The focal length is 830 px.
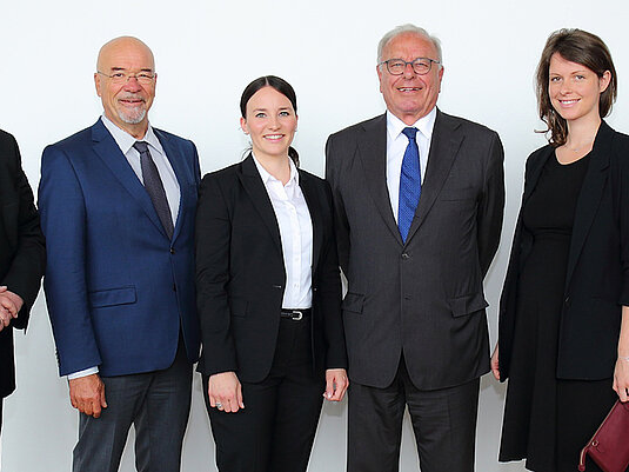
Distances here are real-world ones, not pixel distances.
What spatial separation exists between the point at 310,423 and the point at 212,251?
2.19 ft

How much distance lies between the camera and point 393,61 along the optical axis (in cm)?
293

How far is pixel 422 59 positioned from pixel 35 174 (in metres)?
2.01

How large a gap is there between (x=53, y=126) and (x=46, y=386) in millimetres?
1225

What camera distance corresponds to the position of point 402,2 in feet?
12.8

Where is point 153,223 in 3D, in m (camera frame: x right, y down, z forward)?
(-0.53, -0.04, 2.76)

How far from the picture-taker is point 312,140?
12.9 feet

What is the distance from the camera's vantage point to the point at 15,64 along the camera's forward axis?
3924 mm

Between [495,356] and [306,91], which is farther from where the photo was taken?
[306,91]

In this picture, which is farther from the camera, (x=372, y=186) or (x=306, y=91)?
(x=306, y=91)

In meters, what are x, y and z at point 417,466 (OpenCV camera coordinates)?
(0.49, 1.09, 3.95)

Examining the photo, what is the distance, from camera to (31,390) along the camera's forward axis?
3.92 m

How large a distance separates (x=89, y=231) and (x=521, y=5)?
2300 mm

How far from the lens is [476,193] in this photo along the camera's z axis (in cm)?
284

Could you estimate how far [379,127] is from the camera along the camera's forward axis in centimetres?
295

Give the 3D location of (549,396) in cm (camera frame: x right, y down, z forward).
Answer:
(77, 52, 271)

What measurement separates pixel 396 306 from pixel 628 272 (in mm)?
745

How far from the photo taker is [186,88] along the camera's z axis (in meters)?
3.94

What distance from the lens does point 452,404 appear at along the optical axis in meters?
2.84

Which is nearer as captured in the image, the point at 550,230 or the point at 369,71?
the point at 550,230

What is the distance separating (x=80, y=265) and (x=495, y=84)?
7.08 ft
